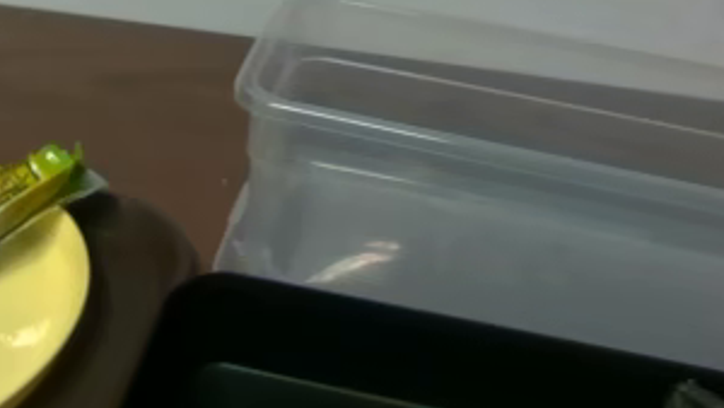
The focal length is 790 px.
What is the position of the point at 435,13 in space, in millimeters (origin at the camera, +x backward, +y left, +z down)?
(-602, -54, -145)

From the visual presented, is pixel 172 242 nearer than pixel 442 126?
Yes

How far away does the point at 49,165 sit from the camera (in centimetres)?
34.5

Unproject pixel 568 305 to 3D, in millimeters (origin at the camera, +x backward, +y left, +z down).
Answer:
(-381, -94, 46)

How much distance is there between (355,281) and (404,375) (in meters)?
0.063

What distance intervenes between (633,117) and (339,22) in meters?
0.157

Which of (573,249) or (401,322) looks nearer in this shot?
(401,322)

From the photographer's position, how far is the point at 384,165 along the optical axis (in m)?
0.337

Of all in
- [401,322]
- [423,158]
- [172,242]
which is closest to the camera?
[401,322]

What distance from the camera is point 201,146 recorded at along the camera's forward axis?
461 mm

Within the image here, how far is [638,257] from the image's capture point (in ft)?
1.393

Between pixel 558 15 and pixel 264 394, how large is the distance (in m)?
0.410

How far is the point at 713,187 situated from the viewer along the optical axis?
430 mm

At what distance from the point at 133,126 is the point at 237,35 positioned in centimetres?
16.8

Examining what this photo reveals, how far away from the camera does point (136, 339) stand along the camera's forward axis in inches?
12.65

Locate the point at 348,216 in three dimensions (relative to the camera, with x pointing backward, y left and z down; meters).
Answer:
(-0.402, 0.008, 0.006)

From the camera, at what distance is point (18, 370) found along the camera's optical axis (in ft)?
0.940

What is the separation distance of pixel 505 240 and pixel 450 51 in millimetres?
99

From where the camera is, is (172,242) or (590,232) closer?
(172,242)

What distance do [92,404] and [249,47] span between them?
1.179ft

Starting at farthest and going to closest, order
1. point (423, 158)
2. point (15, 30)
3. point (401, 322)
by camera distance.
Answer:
point (15, 30) → point (423, 158) → point (401, 322)

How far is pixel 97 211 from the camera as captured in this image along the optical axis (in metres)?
0.383

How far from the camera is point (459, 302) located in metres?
0.368
